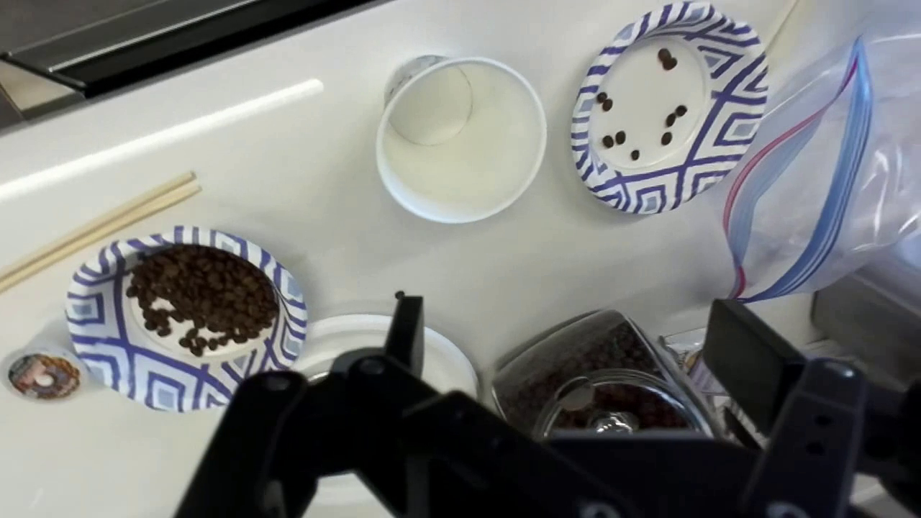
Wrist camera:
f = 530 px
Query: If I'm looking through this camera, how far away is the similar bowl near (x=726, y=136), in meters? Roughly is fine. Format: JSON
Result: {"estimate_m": 0.41}
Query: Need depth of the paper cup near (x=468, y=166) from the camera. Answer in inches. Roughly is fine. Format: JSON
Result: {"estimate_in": 16}
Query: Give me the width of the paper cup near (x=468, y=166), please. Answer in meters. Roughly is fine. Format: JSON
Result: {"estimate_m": 0.13}
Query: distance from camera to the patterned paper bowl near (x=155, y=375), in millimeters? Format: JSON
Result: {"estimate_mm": 387}
